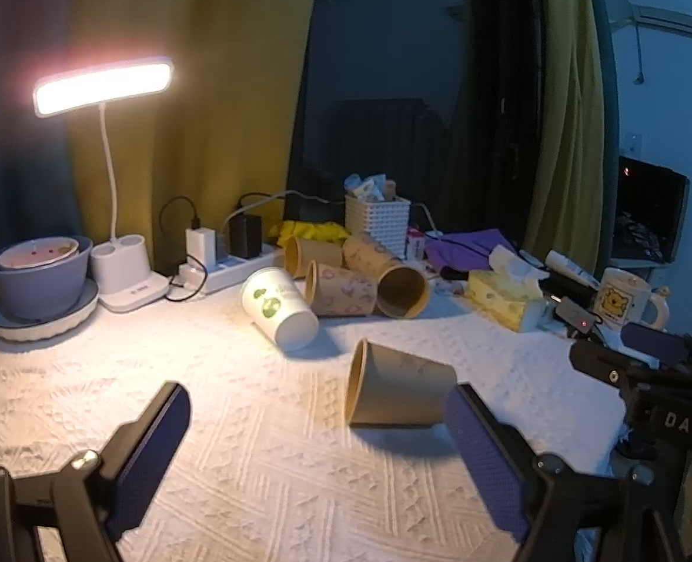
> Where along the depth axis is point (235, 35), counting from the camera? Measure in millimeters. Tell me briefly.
Estimated at 430 millimeters.
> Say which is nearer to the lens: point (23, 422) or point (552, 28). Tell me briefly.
Going with point (23, 422).
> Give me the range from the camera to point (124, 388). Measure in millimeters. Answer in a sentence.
The camera is 278 millimeters from point (124, 388).
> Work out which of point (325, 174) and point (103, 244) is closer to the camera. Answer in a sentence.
Pretty sure it's point (103, 244).
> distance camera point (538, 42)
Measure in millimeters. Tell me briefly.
About 911 millimeters from the camera.
